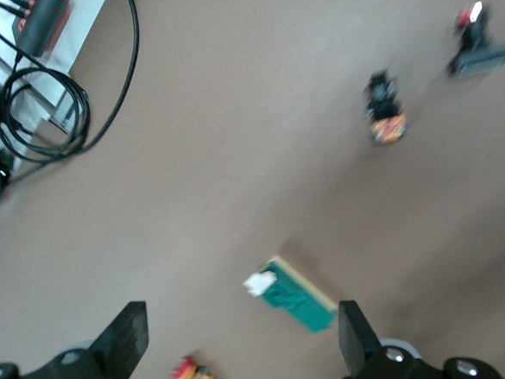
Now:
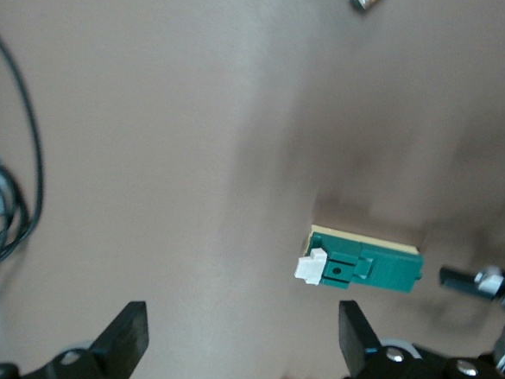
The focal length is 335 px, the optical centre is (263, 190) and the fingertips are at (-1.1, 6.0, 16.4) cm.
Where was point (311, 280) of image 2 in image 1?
[252, 291]
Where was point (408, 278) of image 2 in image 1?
[320, 323]
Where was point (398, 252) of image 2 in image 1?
[323, 302]
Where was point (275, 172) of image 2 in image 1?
[270, 207]
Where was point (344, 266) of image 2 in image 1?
[282, 292]
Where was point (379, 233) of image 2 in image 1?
[318, 283]
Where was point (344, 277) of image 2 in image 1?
[279, 300]
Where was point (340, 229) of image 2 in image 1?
[294, 267]
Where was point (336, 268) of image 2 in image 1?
[276, 291]
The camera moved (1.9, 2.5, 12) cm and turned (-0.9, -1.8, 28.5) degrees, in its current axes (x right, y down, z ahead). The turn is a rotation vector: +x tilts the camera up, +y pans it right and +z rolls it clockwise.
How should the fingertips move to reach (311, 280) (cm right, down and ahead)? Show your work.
In image 1: (252, 291)
Lens distortion: small
With the camera's turn undone = (252, 291) rotated by (0.9, 1.8, -28.5) degrees = (310, 276)
Parallax in y = 276 − 280 = -4 px, too small to triangulate
Depth ≈ 33.9 cm
Right of the camera = (x − centre x) × depth ÷ focal length = (311 − 263) × 33.9 ÷ 335 = 4.9 cm
Down from the camera = (y − centre y) × depth ÷ focal length = (280 − 190) × 33.9 ÷ 335 = 9.1 cm
From the fingertips = (right, down, depth) − fingertips = (4.9, 9.1, 33.9) − (-1.1, 6.0, 16.4) = (6.0, 3.1, 17.5) cm
Between the fingers? no
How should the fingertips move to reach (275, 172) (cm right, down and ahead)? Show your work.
In image 1: (270, 207)
Lens distortion: small
With the camera's turn undone = (270, 207) rotated by (0.9, 1.8, -28.5) degrees = (286, 194)
Parallax in y = 194 − 172 = 22 px
Pixels from centre = 194 − 190 = 4 px
Depth = (focal length × move down − pixels from centre × move ahead) ÷ parallax = (335 × 2.5 − 4 × 12) ÷ 22 = (837.5 − 48) ÷ 22 = 789.5 ÷ 22 = 35.9 cm
Right of the camera = (x − centre x) × depth ÷ focal length = (275 − 263) × 35.9 ÷ 335 = 1.3 cm
Down from the camera = (y − centre y) × depth ÷ focal length = (172 − 190) × 35.9 ÷ 335 = -1.9 cm
From the fingertips = (right, down, depth) − fingertips = (1.3, -1.9, 35.9) − (-1.1, 6.0, 16.4) = (2.4, -7.9, 19.5) cm
Between the fingers? no
